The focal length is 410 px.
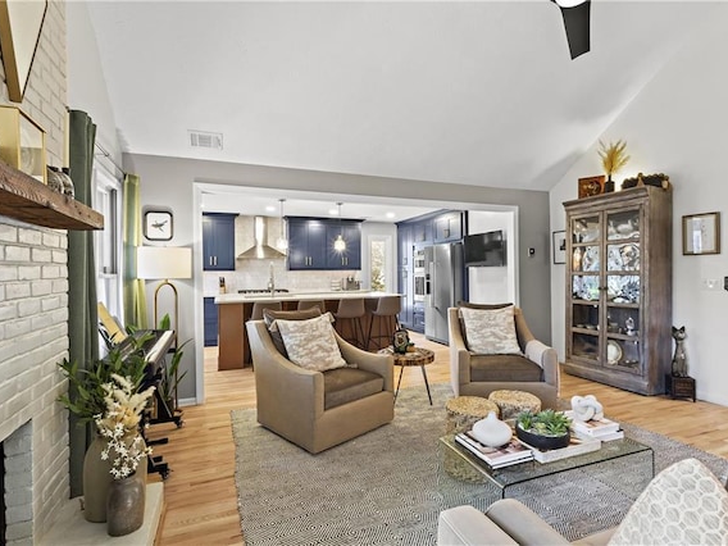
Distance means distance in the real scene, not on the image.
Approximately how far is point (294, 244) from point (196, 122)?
472cm

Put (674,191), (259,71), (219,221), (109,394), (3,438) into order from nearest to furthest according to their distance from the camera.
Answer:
1. (3,438)
2. (109,394)
3. (259,71)
4. (674,191)
5. (219,221)

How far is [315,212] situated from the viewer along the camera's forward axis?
25.9ft

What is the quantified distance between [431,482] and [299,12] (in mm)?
3218

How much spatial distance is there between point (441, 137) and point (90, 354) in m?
3.60

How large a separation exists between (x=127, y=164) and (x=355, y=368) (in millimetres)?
2811

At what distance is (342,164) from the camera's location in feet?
14.7

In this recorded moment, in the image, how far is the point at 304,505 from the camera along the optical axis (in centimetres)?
220

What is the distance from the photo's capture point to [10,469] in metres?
1.69

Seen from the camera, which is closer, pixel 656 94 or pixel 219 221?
pixel 656 94

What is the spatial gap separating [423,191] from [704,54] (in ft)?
9.62

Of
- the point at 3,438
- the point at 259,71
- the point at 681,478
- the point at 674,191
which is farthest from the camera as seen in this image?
the point at 674,191

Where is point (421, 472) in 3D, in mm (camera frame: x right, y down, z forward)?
(353, 1222, 2508)

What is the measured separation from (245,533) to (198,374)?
2.30m

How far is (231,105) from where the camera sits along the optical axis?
358cm

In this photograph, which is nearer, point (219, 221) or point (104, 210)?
point (104, 210)

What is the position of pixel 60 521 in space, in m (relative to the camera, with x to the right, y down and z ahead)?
(-1.36, 1.12, 1.92)

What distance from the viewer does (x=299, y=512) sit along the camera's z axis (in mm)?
2144

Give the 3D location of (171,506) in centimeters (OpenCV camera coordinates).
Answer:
(-103, 125, 225)

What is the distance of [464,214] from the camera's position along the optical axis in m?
6.71

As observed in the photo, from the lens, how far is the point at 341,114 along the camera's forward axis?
12.6 feet

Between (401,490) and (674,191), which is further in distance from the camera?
(674,191)

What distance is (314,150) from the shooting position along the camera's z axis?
4218 millimetres
